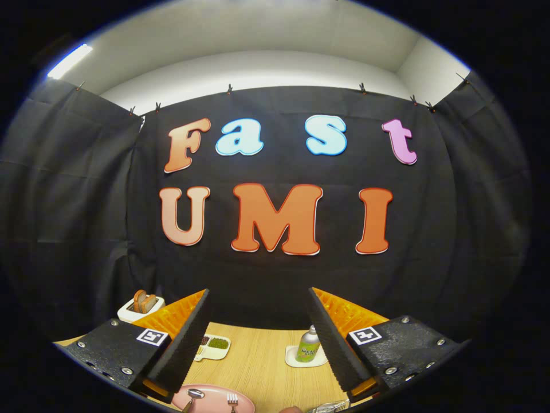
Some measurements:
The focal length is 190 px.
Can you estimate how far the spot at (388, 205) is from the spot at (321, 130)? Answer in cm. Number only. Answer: 43.3
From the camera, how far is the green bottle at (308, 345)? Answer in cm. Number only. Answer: 35.7
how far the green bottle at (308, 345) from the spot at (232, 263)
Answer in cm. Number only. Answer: 47.5
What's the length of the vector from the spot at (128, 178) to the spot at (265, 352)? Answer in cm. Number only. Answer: 115.8
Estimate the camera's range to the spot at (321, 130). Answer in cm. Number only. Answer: 69.8
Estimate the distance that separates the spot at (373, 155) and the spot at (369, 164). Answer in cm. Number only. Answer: 5.3
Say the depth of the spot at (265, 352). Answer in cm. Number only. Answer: 43.7
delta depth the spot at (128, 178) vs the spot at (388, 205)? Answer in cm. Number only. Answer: 16.0
